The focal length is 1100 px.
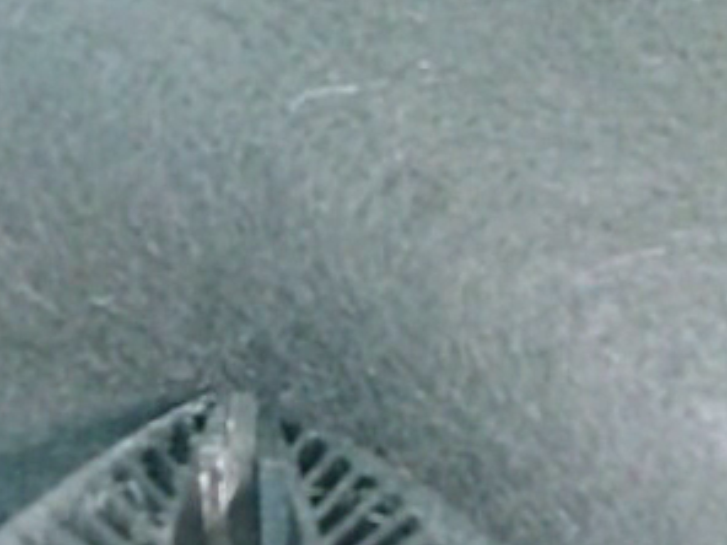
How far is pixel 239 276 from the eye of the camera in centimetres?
13.1

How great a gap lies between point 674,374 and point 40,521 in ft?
0.24

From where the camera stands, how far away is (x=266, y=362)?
13.1 centimetres

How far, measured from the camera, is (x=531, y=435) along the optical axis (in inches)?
5.21

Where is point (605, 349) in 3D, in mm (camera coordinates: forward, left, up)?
(133, -29, -9)

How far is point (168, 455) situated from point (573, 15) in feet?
0.21

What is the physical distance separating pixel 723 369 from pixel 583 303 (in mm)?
18

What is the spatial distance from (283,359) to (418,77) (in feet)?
0.12

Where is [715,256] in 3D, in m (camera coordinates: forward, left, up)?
(0.134, -0.042, 0.002)

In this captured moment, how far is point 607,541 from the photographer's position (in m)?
0.13

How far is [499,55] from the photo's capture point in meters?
0.13

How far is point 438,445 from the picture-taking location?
13.2 centimetres

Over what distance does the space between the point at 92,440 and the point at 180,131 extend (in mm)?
38

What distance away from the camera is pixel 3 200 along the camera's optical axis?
0.13 metres

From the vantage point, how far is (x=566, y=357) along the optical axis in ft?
0.44

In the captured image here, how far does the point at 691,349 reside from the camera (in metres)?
0.13

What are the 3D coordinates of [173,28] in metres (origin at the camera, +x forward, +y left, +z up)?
(0.131, 0.023, 0.029)
